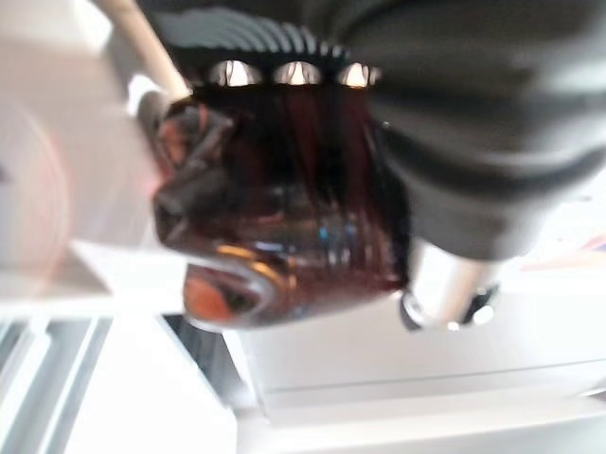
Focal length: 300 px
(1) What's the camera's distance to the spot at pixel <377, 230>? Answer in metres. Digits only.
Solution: 0.098
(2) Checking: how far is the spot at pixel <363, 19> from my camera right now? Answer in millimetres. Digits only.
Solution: 54
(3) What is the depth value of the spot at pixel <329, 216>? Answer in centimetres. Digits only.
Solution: 9.4
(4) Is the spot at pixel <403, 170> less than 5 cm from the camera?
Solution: nope
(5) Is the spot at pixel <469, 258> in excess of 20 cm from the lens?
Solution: nope
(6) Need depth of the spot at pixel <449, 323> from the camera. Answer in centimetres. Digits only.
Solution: 10.0
